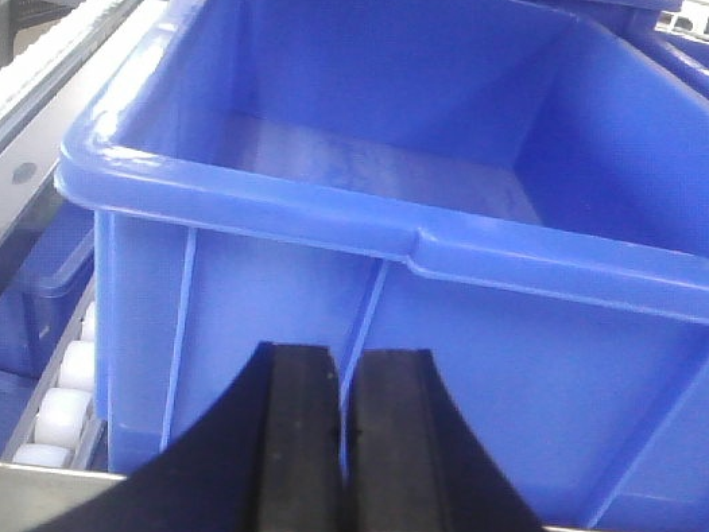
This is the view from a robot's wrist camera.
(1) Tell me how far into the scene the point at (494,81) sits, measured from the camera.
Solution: About 659mm from the camera.
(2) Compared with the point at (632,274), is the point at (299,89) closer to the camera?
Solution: No
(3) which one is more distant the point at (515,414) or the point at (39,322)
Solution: The point at (39,322), it's more distant.
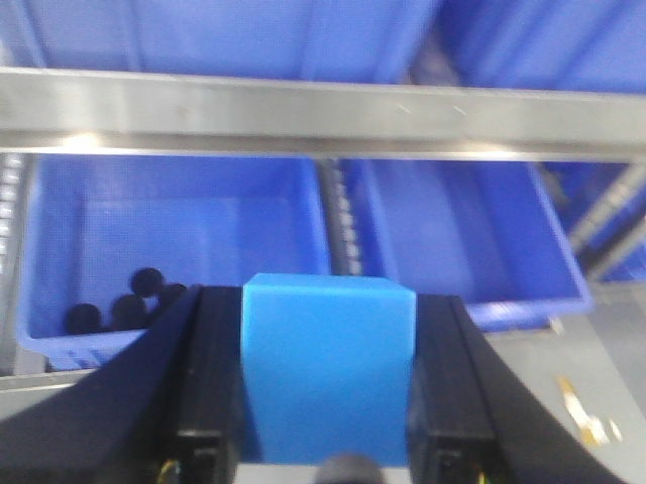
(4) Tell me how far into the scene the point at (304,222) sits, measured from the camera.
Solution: About 878mm from the camera.
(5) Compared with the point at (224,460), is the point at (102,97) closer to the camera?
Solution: No
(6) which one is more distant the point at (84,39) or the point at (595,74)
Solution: The point at (595,74), it's more distant.
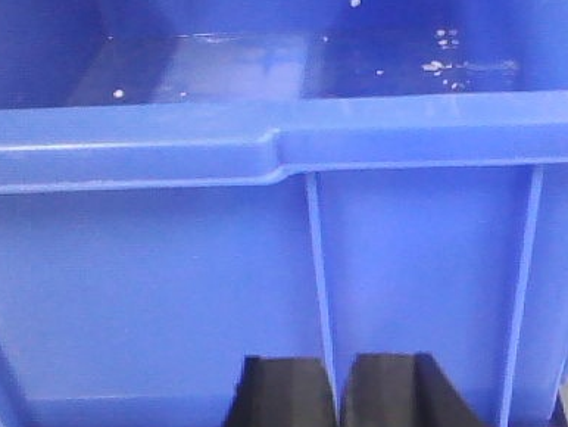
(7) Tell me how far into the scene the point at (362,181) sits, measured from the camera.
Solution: About 223mm from the camera.
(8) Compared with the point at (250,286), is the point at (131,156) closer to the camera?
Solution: Yes
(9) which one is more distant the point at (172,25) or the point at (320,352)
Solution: The point at (172,25), it's more distant.
